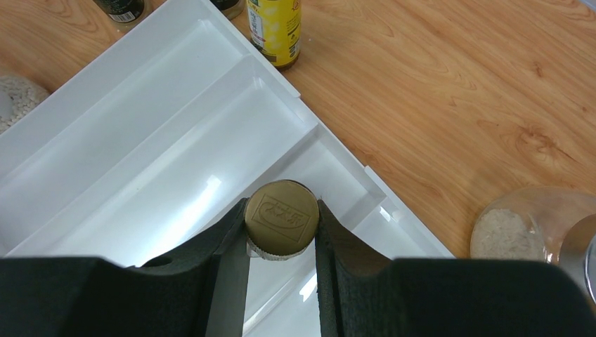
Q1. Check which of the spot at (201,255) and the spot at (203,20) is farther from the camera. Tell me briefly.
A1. My answer is the spot at (203,20).

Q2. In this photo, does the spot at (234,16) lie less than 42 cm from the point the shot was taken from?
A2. Yep

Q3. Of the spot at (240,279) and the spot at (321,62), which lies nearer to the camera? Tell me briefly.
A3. The spot at (240,279) is nearer.

